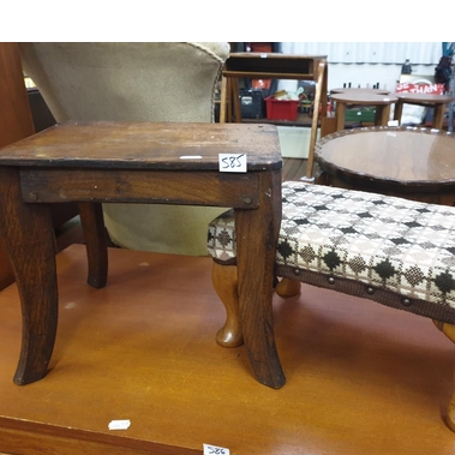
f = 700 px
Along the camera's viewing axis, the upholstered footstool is 81 cm out.
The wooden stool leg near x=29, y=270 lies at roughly 89 cm from the camera.
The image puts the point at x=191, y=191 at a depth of 83 cm.
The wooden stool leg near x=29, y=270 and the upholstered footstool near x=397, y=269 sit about 46 cm from each other.
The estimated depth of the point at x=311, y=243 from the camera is 86 cm.
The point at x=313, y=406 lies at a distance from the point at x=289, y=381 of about 6 cm.
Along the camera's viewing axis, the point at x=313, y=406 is 91 cm out.
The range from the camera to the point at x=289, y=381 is 96 cm.
